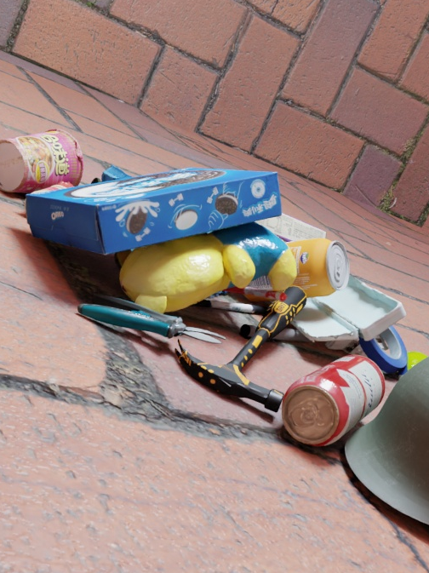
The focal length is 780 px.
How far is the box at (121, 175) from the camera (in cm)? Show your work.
Edges: (111, 165), (225, 288)
Actual size ≈ 22.9 cm
Size in pixels = √((225 - 111)² + (288 - 165)²) = 168 px
Depth = focal length · actual size / size in pixels = 780 · 22.9 / 168 = 106.3 cm
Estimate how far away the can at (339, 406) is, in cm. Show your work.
Edges: (285, 429), (382, 373)
Actual size ≈ 11.3 cm
Size in pixels = √((382 - 285)² + (429 - 373)²) = 112 px
Depth = focal length · actual size / size in pixels = 780 · 11.3 / 112 = 78.7 cm
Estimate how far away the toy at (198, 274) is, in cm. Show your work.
Edges: (120, 283), (293, 253)
Actual size ≈ 20.4 cm
Size in pixels = √((293 - 120)² + (283 - 253)²) = 176 px
Depth = focal length · actual size / size in pixels = 780 · 20.4 / 176 = 90.4 cm
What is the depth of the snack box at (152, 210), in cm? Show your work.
Edges: (30, 229), (279, 189)
Actual size ≈ 29.6 cm
Size in pixels = √((279 - 30)² + (229 - 189)²) = 252 px
Depth = focal length · actual size / size in pixels = 780 · 29.6 / 252 = 91.6 cm
